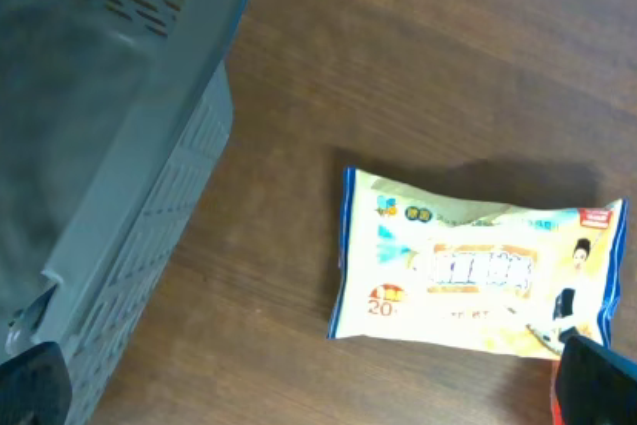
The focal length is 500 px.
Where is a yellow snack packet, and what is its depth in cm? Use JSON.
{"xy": [485, 276], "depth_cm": 38.4}
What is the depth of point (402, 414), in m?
0.416
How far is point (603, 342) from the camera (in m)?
0.392
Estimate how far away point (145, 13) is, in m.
0.357
